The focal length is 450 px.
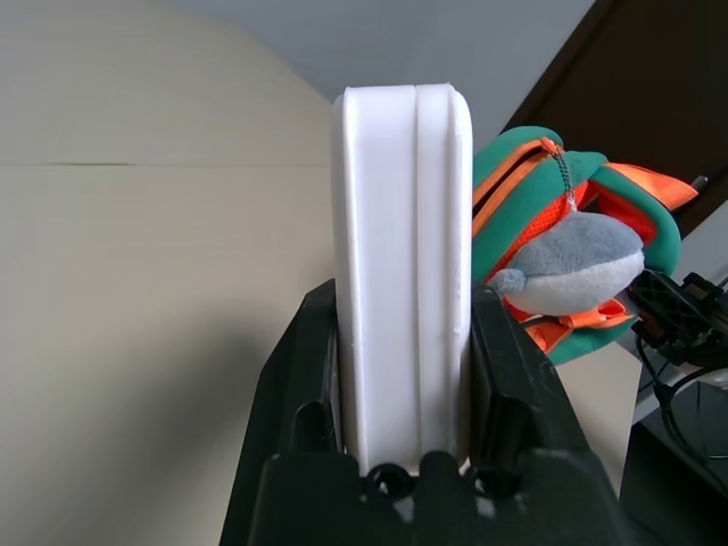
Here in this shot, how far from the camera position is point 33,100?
43.0cm

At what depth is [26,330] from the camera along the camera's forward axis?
258 millimetres

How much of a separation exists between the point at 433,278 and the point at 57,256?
1.029 feet

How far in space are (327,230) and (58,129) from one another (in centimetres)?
28.6

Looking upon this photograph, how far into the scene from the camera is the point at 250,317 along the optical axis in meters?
0.363

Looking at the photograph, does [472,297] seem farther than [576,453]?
Yes

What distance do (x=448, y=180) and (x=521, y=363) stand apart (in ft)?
0.124

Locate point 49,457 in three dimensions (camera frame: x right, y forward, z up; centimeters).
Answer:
(-15.3, 21.6, -8.9)

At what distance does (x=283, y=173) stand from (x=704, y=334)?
49.2 cm

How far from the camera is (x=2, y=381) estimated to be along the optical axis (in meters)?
0.231

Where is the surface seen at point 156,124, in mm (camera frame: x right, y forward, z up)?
(-244, 524, 178)

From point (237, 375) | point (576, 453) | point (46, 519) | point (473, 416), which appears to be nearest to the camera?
point (576, 453)

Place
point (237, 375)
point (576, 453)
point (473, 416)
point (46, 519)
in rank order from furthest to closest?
point (237, 375), point (46, 519), point (473, 416), point (576, 453)

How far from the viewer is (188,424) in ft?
0.871

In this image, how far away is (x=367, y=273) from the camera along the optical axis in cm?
9.1

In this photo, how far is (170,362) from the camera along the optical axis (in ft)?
0.955

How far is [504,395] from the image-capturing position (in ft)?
0.256

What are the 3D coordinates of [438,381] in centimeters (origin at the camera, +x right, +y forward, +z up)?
(1.6, 9.5, -2.2)

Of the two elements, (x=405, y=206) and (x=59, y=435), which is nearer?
(x=405, y=206)

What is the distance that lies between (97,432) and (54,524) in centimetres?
4.7

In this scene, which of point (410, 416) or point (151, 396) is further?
point (151, 396)

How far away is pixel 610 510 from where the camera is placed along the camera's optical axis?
58mm

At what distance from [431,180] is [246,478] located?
62 mm
